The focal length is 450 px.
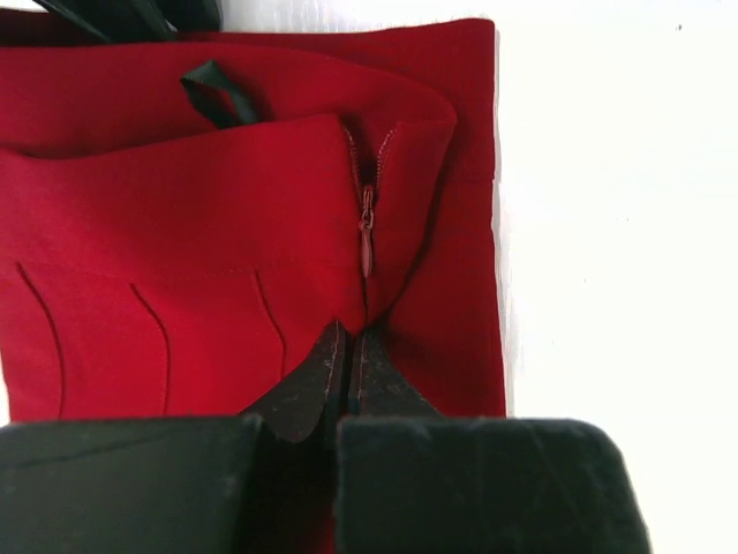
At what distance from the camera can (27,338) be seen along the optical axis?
0.569 ft

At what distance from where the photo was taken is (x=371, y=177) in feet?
0.43

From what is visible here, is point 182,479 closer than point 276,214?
Yes

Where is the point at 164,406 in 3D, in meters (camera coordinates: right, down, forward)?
(-0.082, 0.049, 0.177)

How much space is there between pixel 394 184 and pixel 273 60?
0.05 meters

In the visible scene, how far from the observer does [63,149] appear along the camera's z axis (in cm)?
14.1

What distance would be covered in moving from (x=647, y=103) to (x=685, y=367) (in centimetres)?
7.4

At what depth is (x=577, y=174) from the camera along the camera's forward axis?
12.5cm

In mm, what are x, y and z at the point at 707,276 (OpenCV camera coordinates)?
(90, -2, 120)

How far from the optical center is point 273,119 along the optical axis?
13.5cm

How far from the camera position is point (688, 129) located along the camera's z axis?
114mm

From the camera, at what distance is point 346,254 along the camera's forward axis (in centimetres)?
13.5

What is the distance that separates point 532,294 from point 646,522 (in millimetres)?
83

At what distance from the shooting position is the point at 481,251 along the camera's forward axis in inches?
5.29

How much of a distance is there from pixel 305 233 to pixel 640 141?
3.79 inches

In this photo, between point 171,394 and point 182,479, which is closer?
point 182,479

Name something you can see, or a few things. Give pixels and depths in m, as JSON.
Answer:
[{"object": "zipper", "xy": [366, 225], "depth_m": 0.130}]

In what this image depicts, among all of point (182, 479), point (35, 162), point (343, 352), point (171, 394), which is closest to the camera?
point (182, 479)
